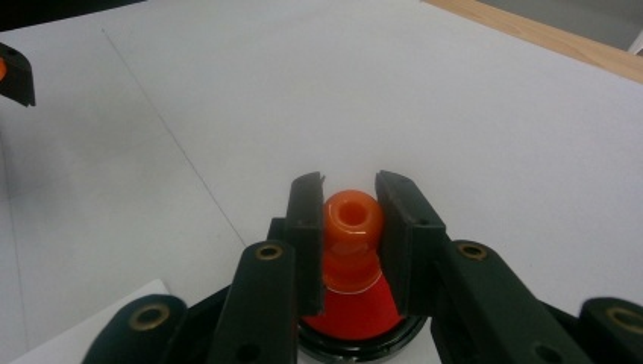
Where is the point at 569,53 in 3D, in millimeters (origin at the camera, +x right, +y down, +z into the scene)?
(234, -120, 307)

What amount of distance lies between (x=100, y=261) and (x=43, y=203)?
59 mm

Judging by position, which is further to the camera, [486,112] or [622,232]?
[486,112]

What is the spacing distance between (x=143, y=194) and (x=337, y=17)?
25.3 cm

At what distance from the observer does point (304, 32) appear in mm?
308

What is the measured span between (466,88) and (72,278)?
0.265 m

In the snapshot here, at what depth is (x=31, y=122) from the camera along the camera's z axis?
0.226m

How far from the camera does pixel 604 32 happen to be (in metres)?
1.188

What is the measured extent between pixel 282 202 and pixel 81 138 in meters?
0.147

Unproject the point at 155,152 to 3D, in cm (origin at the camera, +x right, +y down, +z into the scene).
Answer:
(-10.3, -1.8, 20.4)

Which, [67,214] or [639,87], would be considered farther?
[639,87]

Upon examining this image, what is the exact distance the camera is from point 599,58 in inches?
11.85

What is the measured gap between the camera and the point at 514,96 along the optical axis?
0.235 meters

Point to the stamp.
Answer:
(351, 228)

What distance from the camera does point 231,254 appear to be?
0.512 feet

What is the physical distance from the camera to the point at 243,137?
212 mm

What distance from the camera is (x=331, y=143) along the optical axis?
206 mm
